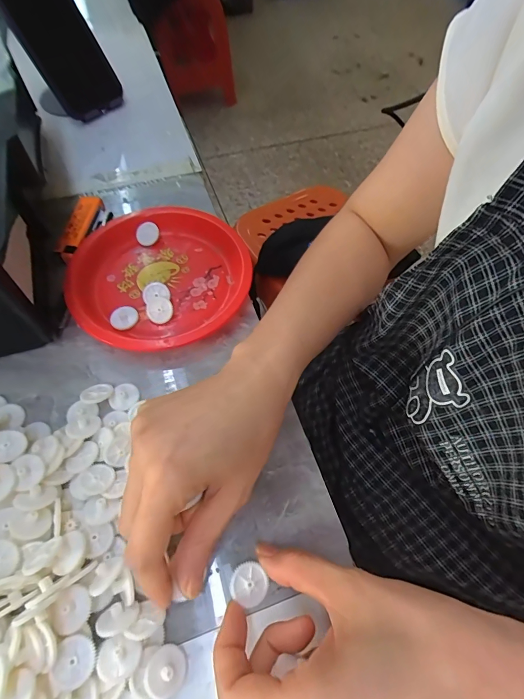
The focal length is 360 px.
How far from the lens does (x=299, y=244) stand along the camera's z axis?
2.105ft

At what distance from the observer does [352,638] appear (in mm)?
158

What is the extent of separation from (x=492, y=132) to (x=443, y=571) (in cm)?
31.6

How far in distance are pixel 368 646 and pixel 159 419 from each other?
0.14 metres

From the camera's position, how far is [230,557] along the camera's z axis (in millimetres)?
223

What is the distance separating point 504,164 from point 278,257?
439 millimetres

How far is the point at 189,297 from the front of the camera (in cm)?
31.6

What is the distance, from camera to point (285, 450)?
0.25m

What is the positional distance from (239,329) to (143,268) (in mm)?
108

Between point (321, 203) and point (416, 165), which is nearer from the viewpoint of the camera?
point (416, 165)

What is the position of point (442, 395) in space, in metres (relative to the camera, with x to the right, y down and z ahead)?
(0.119, 0.030, 0.239)

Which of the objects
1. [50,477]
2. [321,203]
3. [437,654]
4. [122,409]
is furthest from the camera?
[321,203]

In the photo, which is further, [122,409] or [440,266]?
[122,409]

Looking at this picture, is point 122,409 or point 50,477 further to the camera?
point 122,409

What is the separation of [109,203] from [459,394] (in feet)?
1.21

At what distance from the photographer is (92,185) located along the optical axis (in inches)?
15.36

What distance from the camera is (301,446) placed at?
257 millimetres

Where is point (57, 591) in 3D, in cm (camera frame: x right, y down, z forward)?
(-10.7, 12.7, 19.0)

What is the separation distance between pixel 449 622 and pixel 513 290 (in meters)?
0.17

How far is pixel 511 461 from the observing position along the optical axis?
21.8 centimetres

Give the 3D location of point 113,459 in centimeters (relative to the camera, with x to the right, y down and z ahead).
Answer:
(-9.9, 7.3, 24.1)

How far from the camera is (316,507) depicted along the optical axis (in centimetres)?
23.8

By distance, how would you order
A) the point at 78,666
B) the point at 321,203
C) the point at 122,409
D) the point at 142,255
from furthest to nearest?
the point at 321,203 → the point at 142,255 → the point at 122,409 → the point at 78,666
